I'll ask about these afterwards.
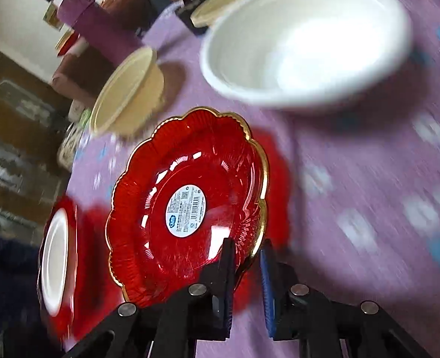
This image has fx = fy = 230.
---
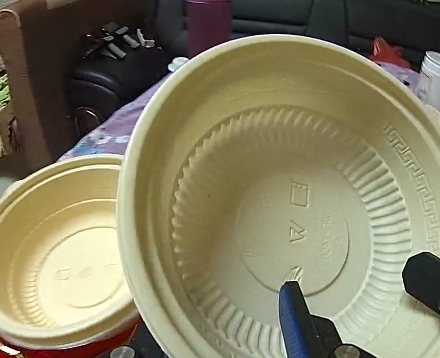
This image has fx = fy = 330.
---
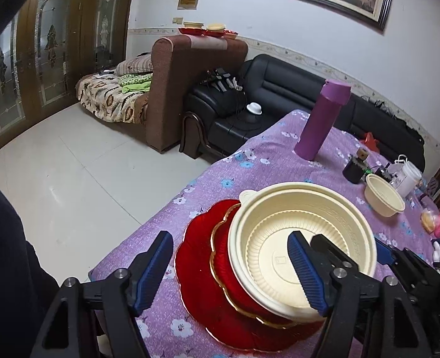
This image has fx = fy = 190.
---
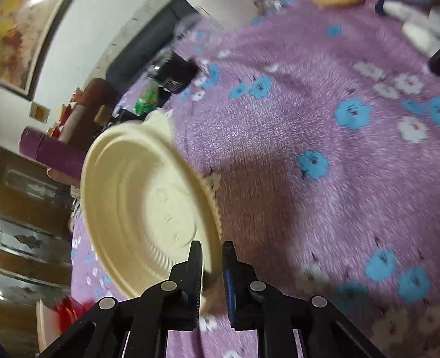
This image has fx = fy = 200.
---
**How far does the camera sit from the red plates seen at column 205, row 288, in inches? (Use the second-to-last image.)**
The depth is 6.9 inches.

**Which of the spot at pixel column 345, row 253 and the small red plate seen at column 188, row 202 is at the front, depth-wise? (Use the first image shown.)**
The spot at pixel column 345, row 253 is closest.

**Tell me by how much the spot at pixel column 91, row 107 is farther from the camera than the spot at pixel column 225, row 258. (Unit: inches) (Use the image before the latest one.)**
About 60.3 inches further away.

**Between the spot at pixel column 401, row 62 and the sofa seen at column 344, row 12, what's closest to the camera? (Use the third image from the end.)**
The spot at pixel column 401, row 62, by the look of it.

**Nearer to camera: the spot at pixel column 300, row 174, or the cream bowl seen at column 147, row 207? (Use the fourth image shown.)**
Looks like the spot at pixel column 300, row 174.

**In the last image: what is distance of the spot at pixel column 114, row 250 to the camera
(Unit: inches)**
The camera is 6.2 inches from the spot at pixel column 114, row 250.

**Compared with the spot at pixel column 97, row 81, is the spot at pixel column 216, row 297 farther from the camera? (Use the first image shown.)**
No.

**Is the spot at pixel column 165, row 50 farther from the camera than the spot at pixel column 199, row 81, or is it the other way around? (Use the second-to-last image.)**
The spot at pixel column 199, row 81.

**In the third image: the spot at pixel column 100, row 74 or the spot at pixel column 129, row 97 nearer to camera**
The spot at pixel column 129, row 97 is the nearer one.

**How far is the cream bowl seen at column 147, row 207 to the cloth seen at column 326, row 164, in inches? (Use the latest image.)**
It's about 5.7 inches.

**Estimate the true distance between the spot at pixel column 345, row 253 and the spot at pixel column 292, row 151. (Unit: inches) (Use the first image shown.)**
roughly 2.9 inches

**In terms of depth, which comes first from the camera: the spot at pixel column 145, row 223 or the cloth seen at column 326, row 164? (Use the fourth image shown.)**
The cloth seen at column 326, row 164, it seems.

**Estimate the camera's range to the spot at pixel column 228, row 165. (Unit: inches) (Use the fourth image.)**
I'd say 6.8 inches.

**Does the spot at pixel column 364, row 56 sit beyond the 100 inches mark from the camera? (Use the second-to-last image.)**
No.

